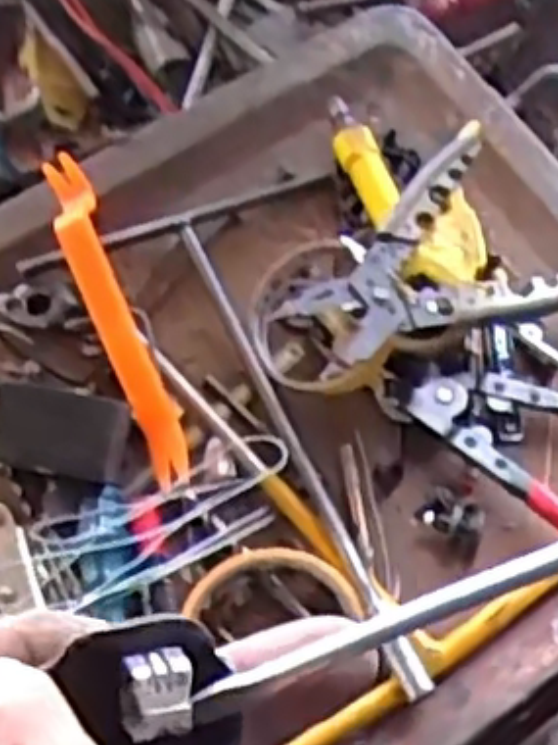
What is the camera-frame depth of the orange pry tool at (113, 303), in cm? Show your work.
Opposite edges: (51, 158), (181, 482)
Physical size across the view ≈ 18.6 cm
Size in the image = sqrt((181 - 51)^2 + (482 - 158)^2) = 349 px
Focal length ≈ 1190 px
Depth = focal length * physical size / size in the image = 1190 * 18.6 / 349 = 63.4 cm
